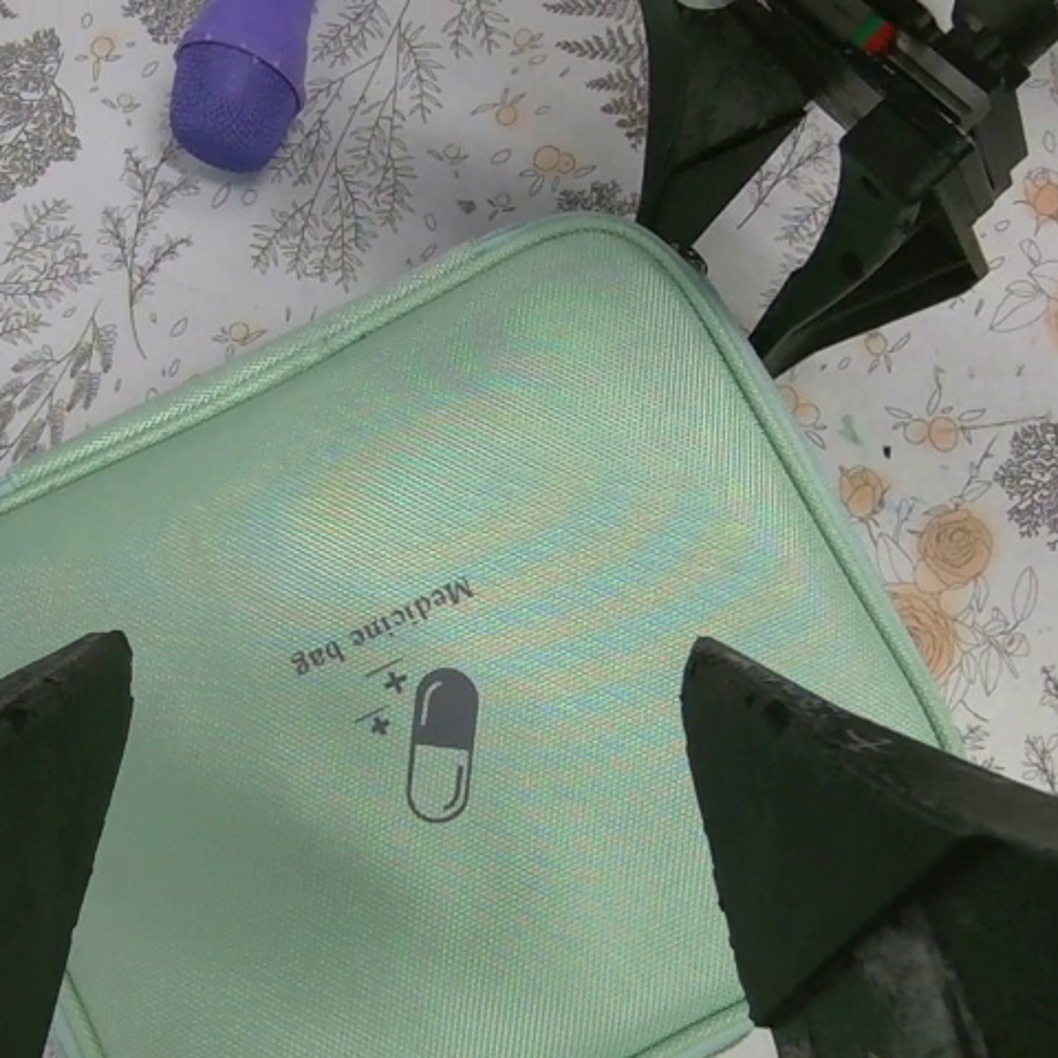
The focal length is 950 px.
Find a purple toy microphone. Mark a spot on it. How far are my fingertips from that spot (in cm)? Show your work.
Where the fingertips would meet: at (398, 658), depth ≈ 14.9 cm
Purple toy microphone: at (241, 49), depth ≈ 33.1 cm
Forward = object depth − fingertip depth = 33.1 − 14.9 = 18.2 cm
Right of the fingertips ≈ -5.8 cm
Down from the fingertips ≈ -19.1 cm
Distance = √(forward² + right² + down²) = √(18.2² + (-5.8)² + (-19.1)²) = 27.0 cm
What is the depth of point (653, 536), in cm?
26.0
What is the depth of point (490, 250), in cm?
27.1
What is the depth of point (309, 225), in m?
0.373
